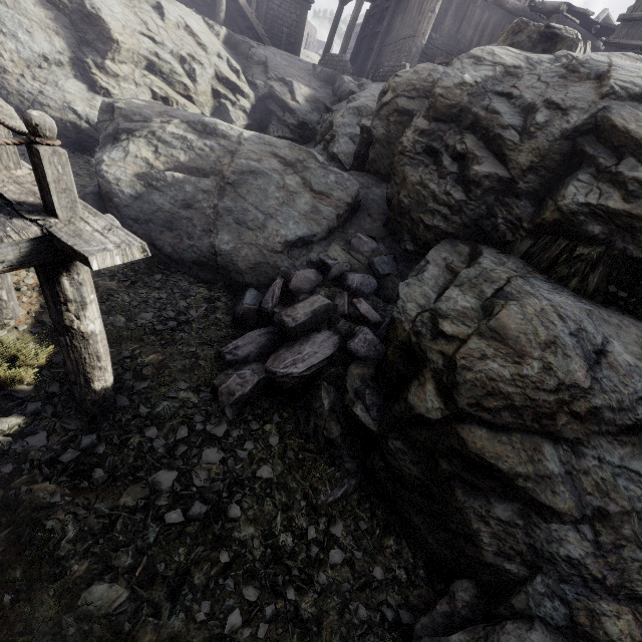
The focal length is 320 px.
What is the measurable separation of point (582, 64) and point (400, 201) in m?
3.51

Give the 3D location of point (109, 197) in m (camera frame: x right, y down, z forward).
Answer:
(-4.55, -2.67, 6.92)

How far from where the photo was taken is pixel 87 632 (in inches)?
106

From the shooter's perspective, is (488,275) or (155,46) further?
(155,46)

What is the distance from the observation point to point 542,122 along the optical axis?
16.7ft

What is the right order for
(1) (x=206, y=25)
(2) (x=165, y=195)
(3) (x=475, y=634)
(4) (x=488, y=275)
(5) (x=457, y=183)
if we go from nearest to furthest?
(3) (x=475, y=634) < (4) (x=488, y=275) < (5) (x=457, y=183) < (2) (x=165, y=195) < (1) (x=206, y=25)

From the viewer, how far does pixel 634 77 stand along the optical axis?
477cm

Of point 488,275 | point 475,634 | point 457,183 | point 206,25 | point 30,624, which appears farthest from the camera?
point 206,25

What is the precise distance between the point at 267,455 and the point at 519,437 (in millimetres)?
3103

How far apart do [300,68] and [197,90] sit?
614 centimetres

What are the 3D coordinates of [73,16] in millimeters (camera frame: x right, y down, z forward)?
(-7679, -9455, 9969)

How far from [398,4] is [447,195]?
66.5 ft

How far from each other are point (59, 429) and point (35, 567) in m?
1.45

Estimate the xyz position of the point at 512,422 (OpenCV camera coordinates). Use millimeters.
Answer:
(2111, 1125, 3547)

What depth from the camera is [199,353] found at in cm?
549

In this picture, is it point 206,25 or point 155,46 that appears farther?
point 206,25

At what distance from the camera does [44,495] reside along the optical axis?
3.33m

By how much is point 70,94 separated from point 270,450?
42.4 ft

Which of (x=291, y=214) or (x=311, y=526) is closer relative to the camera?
(x=311, y=526)

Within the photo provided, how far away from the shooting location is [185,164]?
7.38 m

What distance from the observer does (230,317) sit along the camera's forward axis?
21.2ft

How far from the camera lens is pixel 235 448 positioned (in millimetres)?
4312

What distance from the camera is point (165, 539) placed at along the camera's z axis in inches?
132
